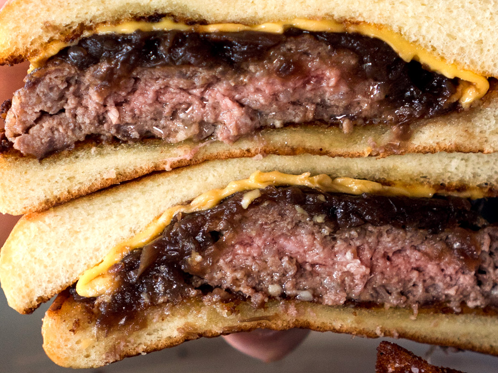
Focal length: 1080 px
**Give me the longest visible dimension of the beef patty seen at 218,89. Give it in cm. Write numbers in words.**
Eight centimetres.

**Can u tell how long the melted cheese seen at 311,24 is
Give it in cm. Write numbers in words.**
Eight centimetres.

